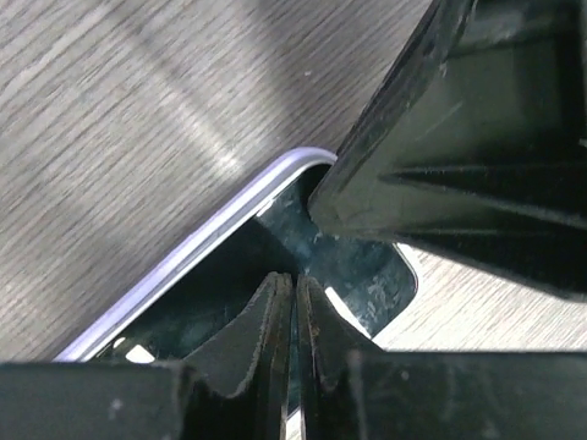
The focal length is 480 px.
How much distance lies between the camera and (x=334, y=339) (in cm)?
9.2

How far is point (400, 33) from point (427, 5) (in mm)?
14

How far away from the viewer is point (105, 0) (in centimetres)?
13.2

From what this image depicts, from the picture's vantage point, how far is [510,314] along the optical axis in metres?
0.212

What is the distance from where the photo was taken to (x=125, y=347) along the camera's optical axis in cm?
14.7

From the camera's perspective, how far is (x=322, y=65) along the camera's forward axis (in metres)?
0.156

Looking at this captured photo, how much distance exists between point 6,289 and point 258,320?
0.086 meters

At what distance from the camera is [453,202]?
11.7cm

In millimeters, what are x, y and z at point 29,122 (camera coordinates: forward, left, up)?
(133, 73, 27)

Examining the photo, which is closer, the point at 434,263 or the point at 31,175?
the point at 31,175

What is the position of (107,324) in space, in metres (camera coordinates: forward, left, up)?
(0.150, 0.058, -0.033)

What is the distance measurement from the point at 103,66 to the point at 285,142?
0.191ft

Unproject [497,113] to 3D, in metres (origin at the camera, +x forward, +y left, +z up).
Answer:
(0.092, -0.039, 0.021)

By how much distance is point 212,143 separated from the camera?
150mm

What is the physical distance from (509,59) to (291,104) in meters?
0.083

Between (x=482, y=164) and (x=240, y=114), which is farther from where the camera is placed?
(x=240, y=114)

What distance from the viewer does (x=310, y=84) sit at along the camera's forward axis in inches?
6.15

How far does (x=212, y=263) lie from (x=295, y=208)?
3.1cm

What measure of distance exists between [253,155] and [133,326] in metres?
0.065

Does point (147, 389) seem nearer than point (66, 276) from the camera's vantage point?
Yes

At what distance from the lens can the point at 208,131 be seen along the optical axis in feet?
0.490

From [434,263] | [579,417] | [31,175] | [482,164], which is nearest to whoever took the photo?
[579,417]

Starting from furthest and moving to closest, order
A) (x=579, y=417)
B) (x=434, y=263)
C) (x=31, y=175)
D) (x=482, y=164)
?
(x=434, y=263) > (x=31, y=175) > (x=482, y=164) > (x=579, y=417)
